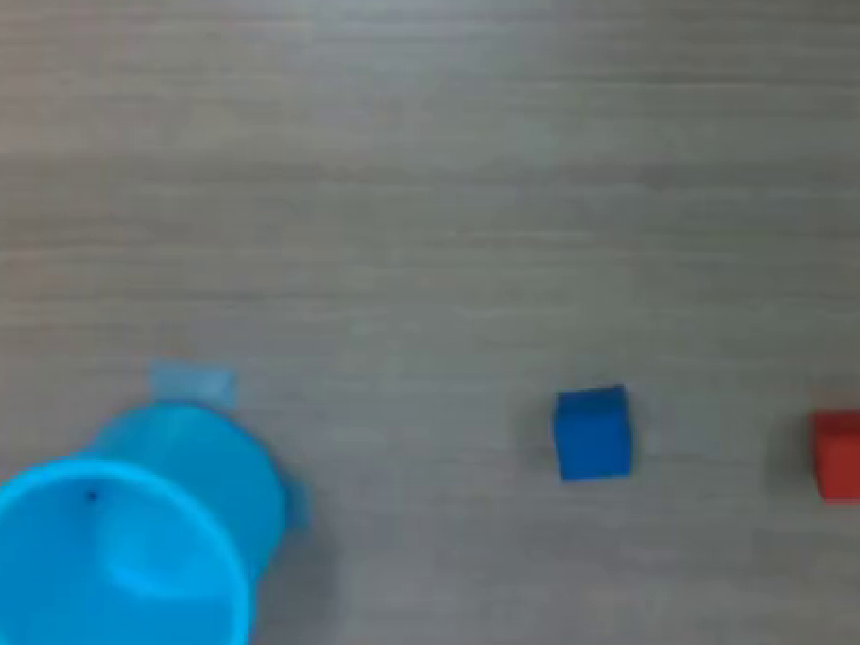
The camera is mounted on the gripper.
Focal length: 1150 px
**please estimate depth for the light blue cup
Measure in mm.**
461

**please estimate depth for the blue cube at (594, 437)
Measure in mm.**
421

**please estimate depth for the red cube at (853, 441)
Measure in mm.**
416

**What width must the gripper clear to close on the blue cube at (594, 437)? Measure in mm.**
28

